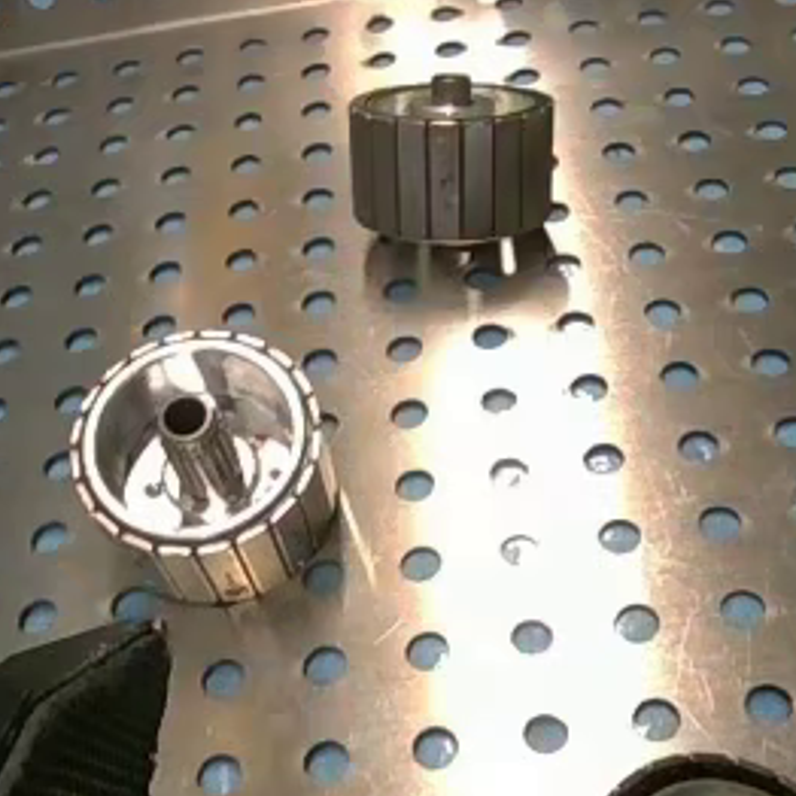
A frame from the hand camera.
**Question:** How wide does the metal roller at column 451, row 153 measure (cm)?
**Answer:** 3.6 centimetres

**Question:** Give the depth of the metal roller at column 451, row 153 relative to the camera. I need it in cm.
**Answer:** 21.1 centimetres

